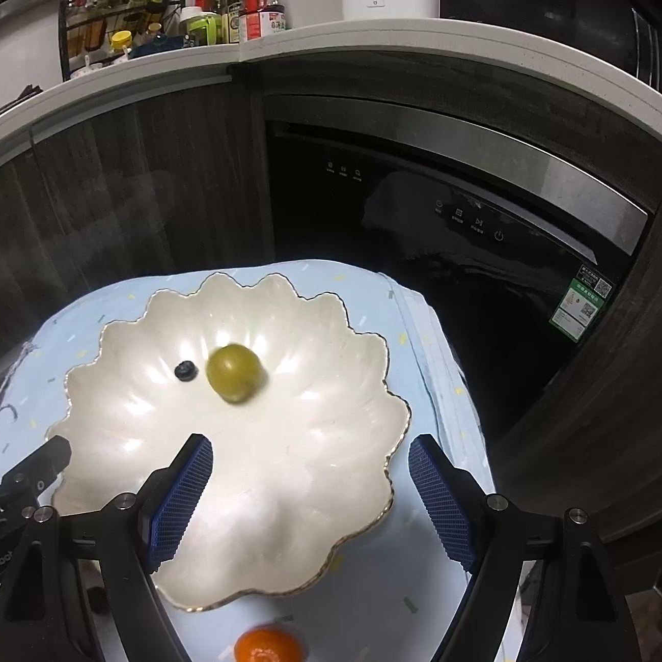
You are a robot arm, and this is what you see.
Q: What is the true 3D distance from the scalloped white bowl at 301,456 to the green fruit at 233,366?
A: 9.2 cm
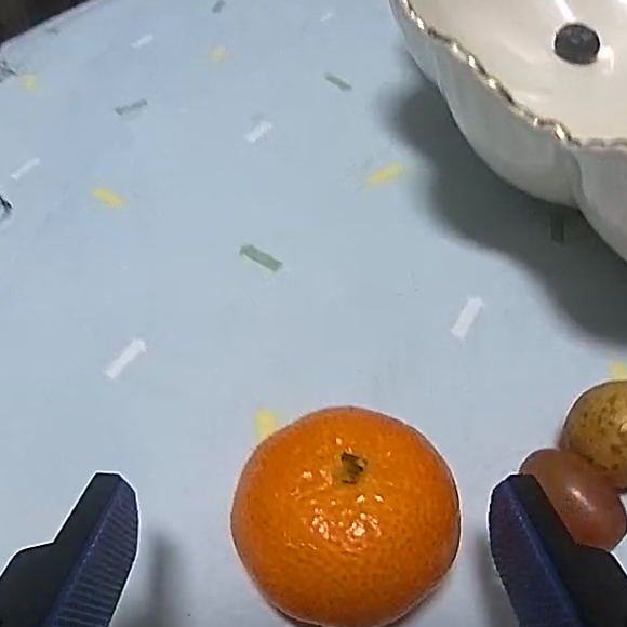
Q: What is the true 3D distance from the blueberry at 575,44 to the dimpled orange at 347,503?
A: 24.2 cm
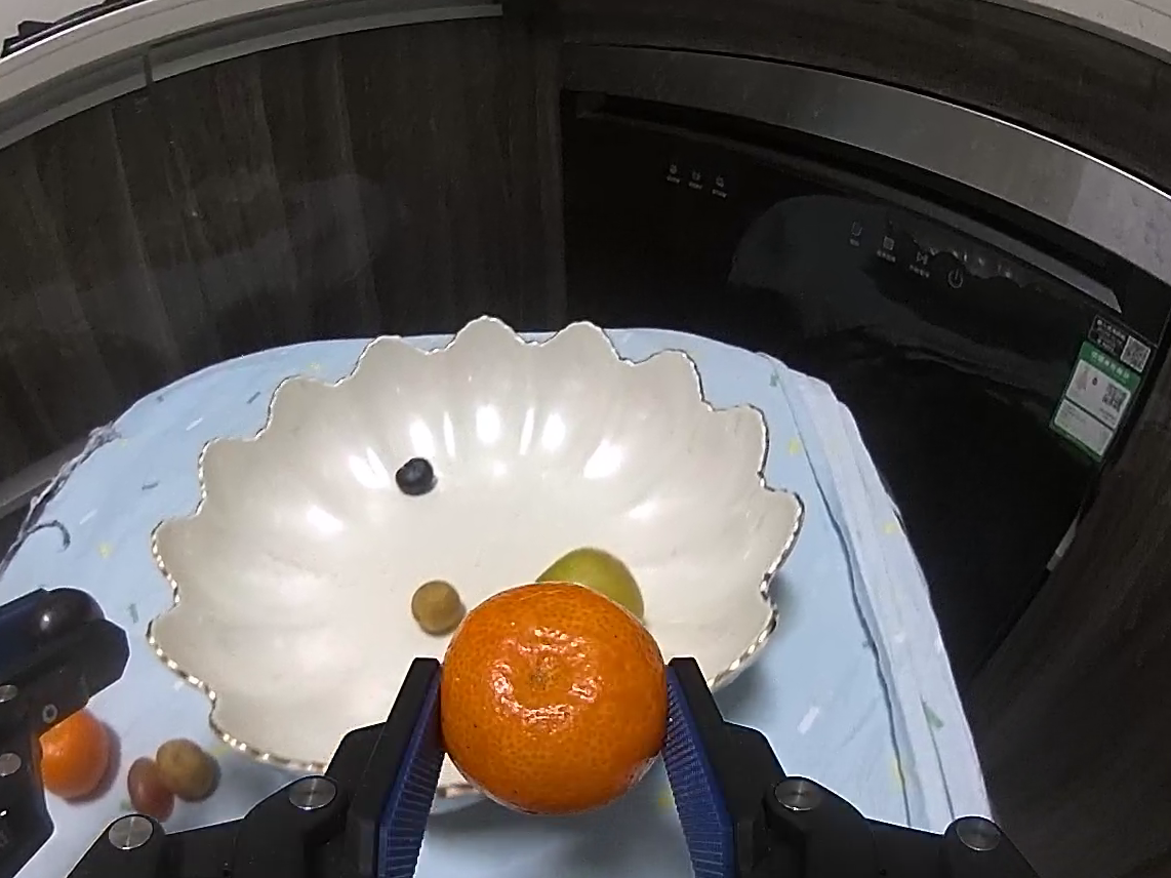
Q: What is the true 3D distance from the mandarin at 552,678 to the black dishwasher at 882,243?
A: 41.2 cm
